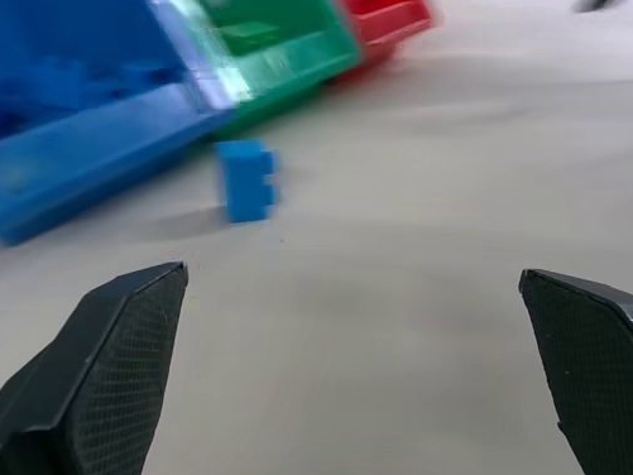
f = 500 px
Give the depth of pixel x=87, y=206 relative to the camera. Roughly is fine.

22 cm.

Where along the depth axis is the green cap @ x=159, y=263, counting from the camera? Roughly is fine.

No green cap in this image.

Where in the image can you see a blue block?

x=247, y=178

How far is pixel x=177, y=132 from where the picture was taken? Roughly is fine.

22 cm.

